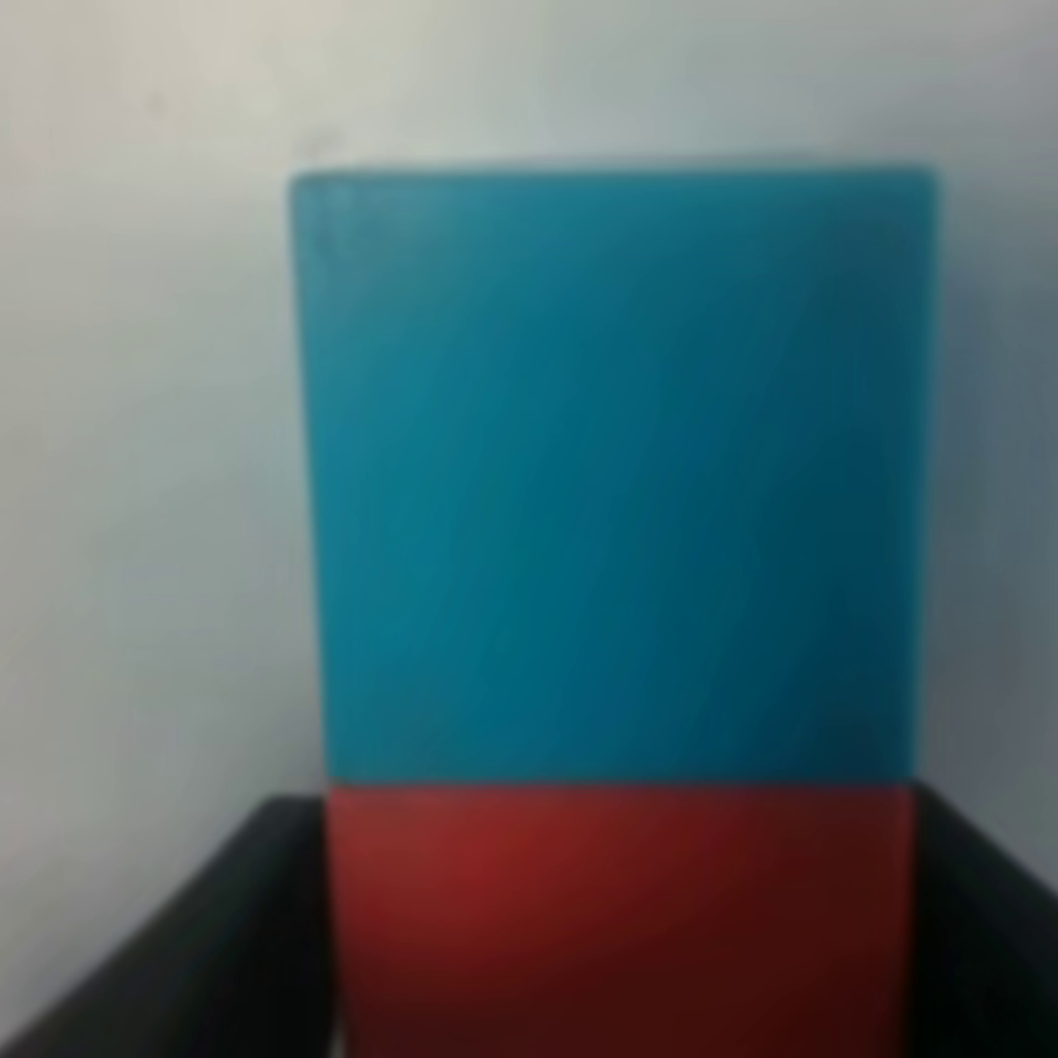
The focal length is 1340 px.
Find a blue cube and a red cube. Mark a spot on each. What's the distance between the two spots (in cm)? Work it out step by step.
Blue cube: at (613, 472), depth ≈ 9.3 cm
Red cube: at (620, 913), depth ≈ 10.1 cm
Difference in the image plane ≈ 3.3 cm
Depth difference = 10.1 − 9.3 = 0.8 cm
Straight-line distance = √(difference in the image plane² + depth difference²) = √(3.3² + 0.8²) = 3.4 cm
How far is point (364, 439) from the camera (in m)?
0.093
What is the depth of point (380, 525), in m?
0.094
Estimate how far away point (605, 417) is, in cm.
9.2
